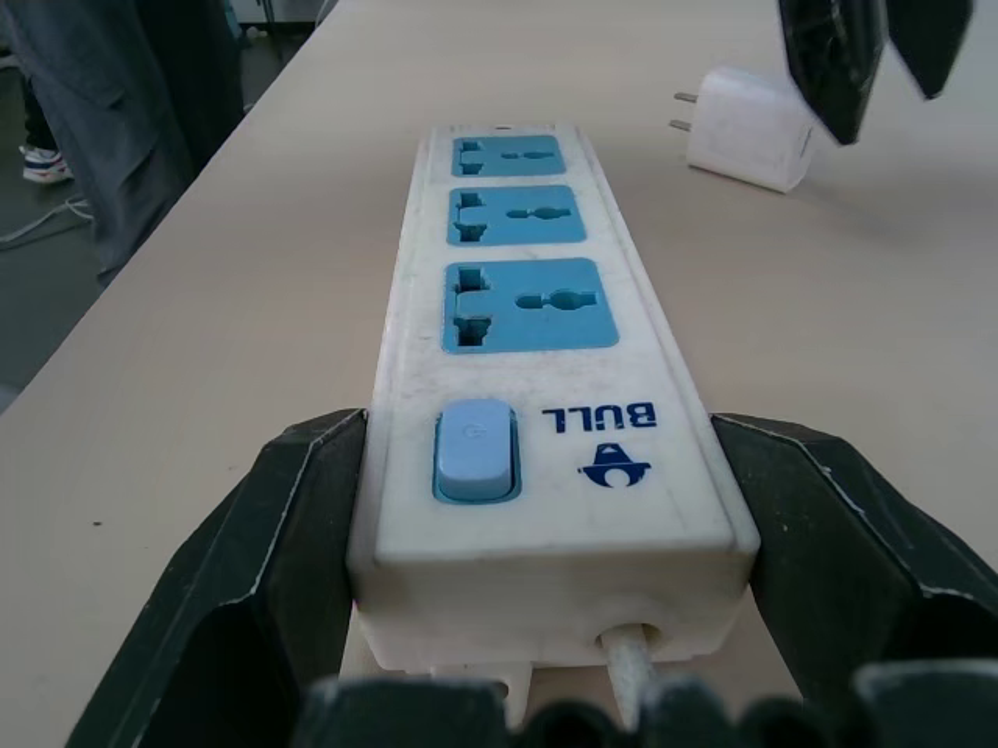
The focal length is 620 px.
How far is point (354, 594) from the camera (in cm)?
8.0
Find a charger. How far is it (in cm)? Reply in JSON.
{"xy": [750, 131], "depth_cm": 23.5}
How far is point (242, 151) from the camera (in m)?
0.27
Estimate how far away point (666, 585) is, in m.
0.08
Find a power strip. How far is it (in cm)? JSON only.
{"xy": [549, 502], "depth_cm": 8.1}
